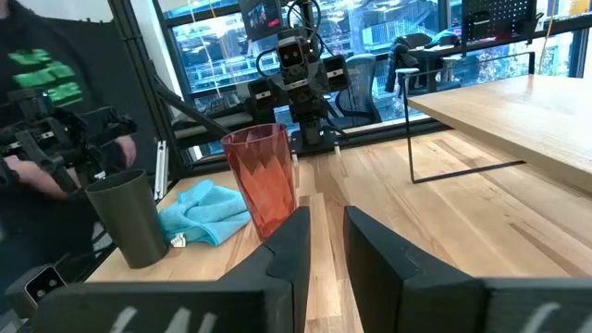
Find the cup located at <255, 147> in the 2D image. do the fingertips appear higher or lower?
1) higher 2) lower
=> 2)
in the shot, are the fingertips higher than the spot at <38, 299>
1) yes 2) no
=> 1)
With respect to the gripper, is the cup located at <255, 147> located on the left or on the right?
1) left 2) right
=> 1)
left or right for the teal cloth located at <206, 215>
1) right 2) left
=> 2)
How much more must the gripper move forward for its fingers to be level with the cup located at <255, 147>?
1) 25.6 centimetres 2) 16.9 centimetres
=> 1)
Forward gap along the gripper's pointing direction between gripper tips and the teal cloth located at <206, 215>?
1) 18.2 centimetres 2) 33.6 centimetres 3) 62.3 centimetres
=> 2)
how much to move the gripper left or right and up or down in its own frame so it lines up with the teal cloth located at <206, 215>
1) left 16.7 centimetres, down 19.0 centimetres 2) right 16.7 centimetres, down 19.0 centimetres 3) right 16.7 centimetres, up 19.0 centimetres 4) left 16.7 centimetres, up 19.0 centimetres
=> 1)
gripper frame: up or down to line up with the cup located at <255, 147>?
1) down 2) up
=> 1)
